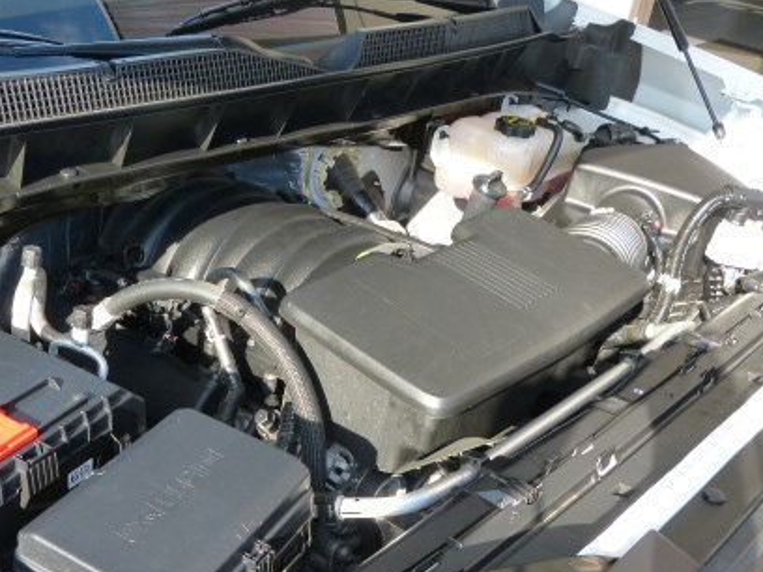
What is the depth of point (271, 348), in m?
0.89
